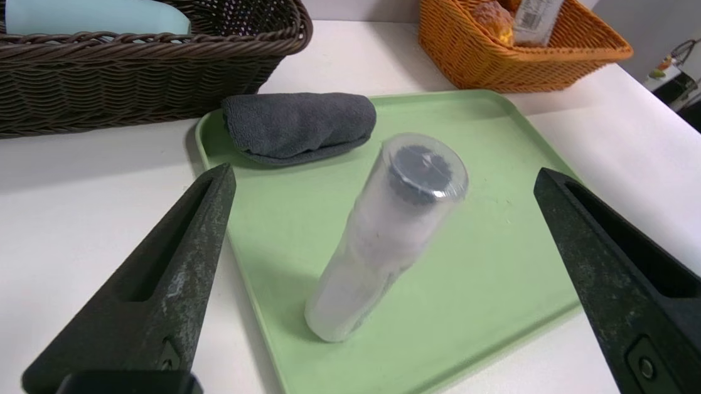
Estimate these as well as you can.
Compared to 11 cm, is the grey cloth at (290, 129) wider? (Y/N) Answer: N.
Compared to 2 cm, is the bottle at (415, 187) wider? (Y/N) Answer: Y.
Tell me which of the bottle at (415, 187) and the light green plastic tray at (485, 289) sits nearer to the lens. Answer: The bottle.
